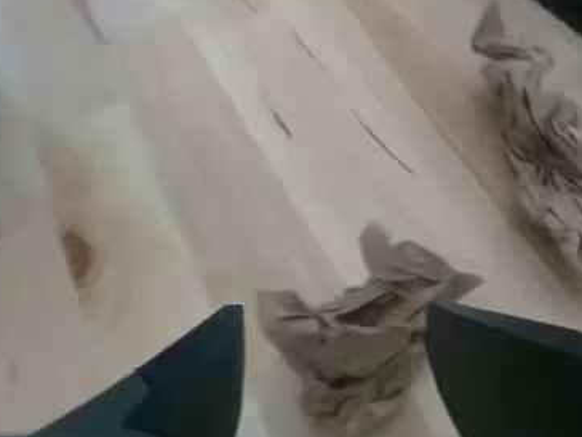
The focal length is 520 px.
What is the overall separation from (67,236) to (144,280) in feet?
0.140

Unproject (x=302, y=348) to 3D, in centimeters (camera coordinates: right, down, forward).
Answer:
(0.3, 3.7, 14.6)

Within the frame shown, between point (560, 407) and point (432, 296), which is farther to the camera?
point (432, 296)

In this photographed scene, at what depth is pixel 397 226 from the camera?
0.186 m

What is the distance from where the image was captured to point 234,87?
0.778 feet

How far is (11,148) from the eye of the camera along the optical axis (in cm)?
24.0

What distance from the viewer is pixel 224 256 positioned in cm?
19.1

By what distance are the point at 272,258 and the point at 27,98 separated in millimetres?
162

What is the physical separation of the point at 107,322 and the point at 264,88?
12.0cm

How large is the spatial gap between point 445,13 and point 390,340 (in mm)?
166

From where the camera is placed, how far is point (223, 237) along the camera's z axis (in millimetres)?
195

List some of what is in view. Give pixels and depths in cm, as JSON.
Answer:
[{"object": "brown paper scrap", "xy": [362, 335], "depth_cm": 14.1}]

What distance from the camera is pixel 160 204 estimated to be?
0.208m

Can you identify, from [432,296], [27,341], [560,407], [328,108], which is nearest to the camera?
[560,407]

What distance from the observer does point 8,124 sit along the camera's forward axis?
0.819 feet

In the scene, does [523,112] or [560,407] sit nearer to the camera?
[560,407]

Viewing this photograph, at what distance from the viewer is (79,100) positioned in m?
0.250

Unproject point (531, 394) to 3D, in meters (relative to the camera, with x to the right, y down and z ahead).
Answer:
(0.031, 0.023, 0.067)
